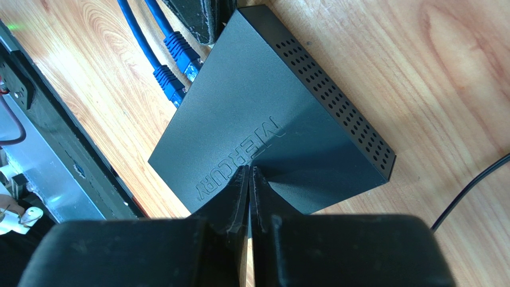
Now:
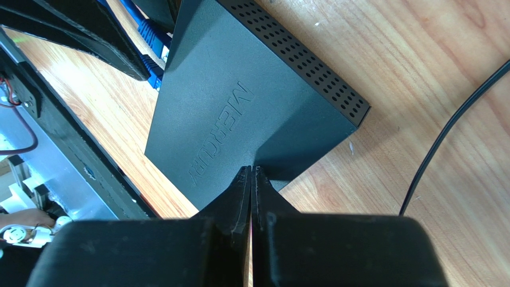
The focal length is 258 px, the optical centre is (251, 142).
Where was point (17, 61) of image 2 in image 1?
[11, 50]
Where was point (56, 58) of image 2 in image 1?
[56, 51]
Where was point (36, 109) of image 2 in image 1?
[26, 101]
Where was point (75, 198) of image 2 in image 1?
[58, 192]
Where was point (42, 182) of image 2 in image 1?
[21, 171]
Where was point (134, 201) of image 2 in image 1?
[125, 204]
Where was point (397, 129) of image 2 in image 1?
[417, 179]
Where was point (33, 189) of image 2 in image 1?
[10, 178]
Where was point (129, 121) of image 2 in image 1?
[132, 128]
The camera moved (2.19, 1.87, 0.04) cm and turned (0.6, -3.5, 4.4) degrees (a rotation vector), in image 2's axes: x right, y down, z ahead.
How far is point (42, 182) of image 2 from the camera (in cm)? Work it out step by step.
Same point in image 1: (21, 171)
Lens distortion: small
Corrected for the turn = (21, 171) rotated by (-0.6, 3.5, -4.4) degrees = (50, 188)
Disparity in x = 50 − 42 = 8 px, too small to triangulate
Depth ≈ 74.0 cm
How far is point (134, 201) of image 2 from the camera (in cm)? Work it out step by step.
Same point in image 1: (125, 204)
Lens distortion: small
Corrected for the turn = (125, 204) rotated by (-0.6, 3.5, -4.4) degrees = (149, 214)
Disparity in x = 149 − 134 = 15 px
Pixels from centre = 149 − 251 = -102 px
Depth = (focal length × move right − pixels from centre × move ahead) ÷ disparity = (258 × 2.19 − (-102) × 0.04) ÷ 15 = (565.02 − (-4.08)) ÷ 15 = 569.1 ÷ 15 = 37.9 cm
